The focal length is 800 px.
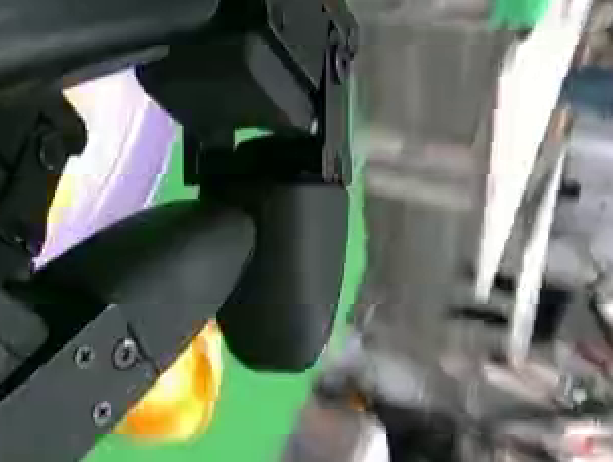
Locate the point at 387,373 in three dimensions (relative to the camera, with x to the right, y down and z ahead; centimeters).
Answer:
(29.8, 53.6, 301.2)

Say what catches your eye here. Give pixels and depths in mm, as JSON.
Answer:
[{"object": "plate", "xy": [114, 126], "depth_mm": 391}]

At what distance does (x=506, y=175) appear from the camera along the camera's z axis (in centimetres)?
150.3

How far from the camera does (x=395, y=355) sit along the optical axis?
2.899m

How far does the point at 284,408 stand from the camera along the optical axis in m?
0.750

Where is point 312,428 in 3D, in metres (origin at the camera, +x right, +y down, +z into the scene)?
(0.017, 0.637, 2.569)

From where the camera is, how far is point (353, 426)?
255.4 centimetres

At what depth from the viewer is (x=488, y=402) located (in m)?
2.986

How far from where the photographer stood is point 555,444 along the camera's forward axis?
9.636 ft

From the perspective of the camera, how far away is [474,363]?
9.515 ft

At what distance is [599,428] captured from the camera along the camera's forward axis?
2762 mm
